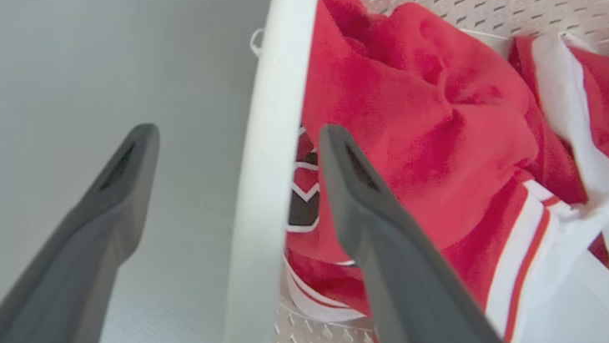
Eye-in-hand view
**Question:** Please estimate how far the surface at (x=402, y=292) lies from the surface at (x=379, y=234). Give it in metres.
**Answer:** 0.011 m

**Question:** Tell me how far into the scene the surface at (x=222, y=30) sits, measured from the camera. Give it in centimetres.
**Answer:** 22.9 cm

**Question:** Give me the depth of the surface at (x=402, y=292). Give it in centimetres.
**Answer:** 7.5 cm

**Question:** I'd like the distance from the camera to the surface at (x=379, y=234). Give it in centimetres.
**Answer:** 8.2 cm

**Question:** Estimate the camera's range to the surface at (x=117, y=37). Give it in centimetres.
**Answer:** 21.6 cm

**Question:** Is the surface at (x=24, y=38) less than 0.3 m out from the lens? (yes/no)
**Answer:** yes

